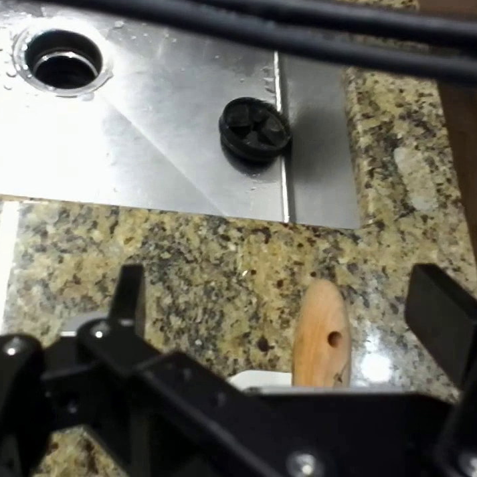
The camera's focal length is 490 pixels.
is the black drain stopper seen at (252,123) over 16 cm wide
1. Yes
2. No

2. No

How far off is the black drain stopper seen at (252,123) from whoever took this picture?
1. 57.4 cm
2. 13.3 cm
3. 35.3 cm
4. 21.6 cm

1. 57.4 cm

